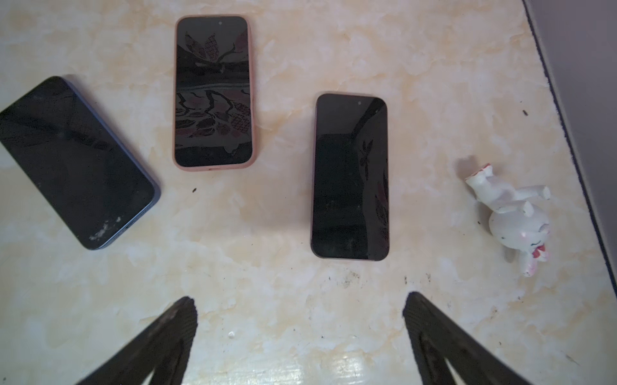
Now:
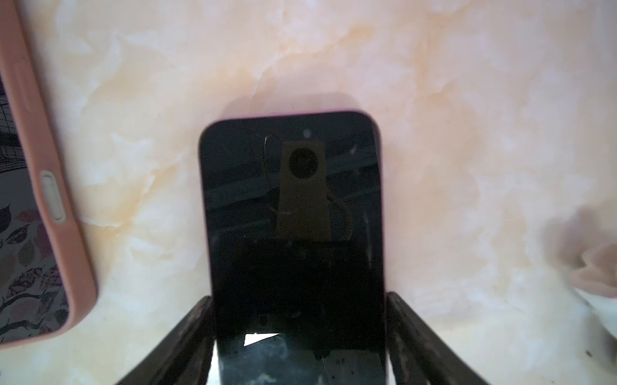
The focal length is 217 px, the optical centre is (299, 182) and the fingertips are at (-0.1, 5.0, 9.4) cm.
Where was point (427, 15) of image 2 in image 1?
[407, 74]
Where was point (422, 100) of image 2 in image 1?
[404, 103]
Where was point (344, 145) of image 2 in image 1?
[374, 110]
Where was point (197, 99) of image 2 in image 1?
[315, 87]
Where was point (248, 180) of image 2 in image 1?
[335, 117]
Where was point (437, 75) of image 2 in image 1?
[410, 95]
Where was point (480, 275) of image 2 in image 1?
[428, 178]
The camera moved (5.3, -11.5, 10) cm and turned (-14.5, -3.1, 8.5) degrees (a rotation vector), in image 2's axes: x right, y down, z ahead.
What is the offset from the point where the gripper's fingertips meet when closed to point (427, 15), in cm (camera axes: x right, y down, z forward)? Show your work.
Same point in image 1: (407, 74)
Lens distortion: small, but non-square pixels can throw off triangulation
Estimated depth: about 9.0 cm
Right of the camera: about 5.4 cm
Down from the camera: about -6.6 cm
Offset = (right, down, depth) - fingertips = (5.4, -6.6, 9.0) - (-0.1, 5.0, 9.4) = (5.5, -11.6, -0.4) cm
Between the fingers? no
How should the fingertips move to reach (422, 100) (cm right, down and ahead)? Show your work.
Same point in image 1: (404, 103)
Lens distortion: small
Without the rotation = (404, 103) rotated by (14.5, 3.1, -8.5) degrees = (417, 10)
Disparity in y = 10 - 100 = -90 px
Pixels from centre = 10 - 182 = -172 px
Depth = (focal length * move down - pixels from centre * move ahead) / disparity = (217 * (-11.5) - (-172) * 10) / (-90) = (-2495.5 - (-1720)) / (-90) = -775.5 / (-90) = 8.6 cm
Right of the camera: about 5.0 cm
Down from the camera: about -3.1 cm
Offset = (right, down, depth) - fingertips = (5.0, -3.1, 8.6) - (-0.1, 5.0, 9.4) = (5.1, -8.1, -0.8) cm
Between the fingers? no
